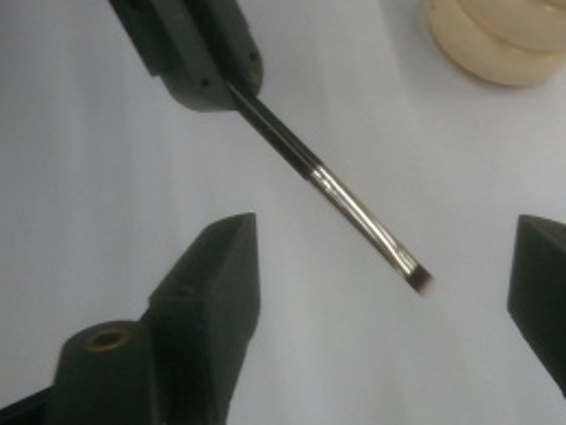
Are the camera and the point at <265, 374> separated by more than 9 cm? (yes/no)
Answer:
Yes.
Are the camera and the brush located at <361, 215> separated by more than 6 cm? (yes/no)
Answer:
Yes.
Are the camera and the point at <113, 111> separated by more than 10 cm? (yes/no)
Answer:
Yes.
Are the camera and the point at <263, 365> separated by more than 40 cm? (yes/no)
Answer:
No.
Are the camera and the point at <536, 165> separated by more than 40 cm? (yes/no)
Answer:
No.
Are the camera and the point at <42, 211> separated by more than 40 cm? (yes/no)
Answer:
No.
